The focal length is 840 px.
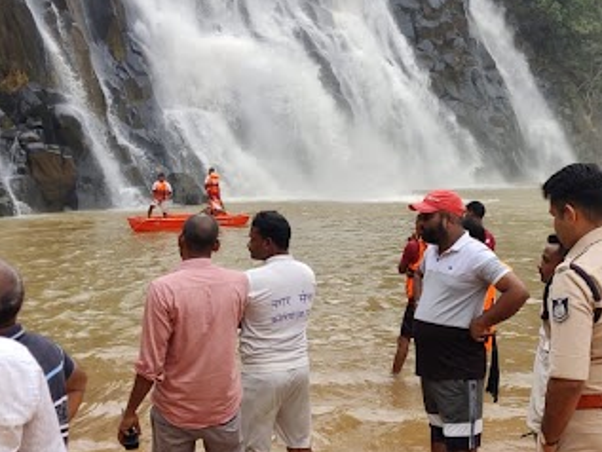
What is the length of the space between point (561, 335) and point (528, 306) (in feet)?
26.6

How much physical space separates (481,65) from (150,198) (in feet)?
70.5

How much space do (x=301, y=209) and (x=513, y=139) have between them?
64.3ft

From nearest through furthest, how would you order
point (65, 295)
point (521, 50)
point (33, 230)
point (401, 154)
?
point (65, 295) < point (33, 230) < point (401, 154) < point (521, 50)

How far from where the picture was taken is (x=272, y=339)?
4182 millimetres

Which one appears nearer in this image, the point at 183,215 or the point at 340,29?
the point at 183,215

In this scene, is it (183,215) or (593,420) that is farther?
(183,215)

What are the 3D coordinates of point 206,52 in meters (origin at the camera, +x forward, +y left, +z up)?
(29.88, 3.22, 5.99)

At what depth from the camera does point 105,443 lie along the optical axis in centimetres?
607

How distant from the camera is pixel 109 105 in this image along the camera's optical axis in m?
26.1

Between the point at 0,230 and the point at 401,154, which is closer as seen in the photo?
the point at 0,230

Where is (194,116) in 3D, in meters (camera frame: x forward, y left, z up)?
(28.59, 3.46, 3.60)

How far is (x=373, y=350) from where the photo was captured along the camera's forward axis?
8.39 m

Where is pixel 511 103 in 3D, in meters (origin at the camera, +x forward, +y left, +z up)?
(40.90, -10.39, 6.04)

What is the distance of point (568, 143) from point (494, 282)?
1610 inches

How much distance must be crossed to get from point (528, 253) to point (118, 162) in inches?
558

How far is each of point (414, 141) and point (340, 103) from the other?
4.27 metres

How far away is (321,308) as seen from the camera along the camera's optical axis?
33.7ft

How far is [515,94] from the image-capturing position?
42.1m

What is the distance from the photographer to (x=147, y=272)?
12809mm

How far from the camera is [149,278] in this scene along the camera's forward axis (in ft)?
40.5

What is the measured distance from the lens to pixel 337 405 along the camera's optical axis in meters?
6.80

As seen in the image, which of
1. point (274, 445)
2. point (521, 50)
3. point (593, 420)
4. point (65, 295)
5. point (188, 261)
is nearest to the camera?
point (593, 420)
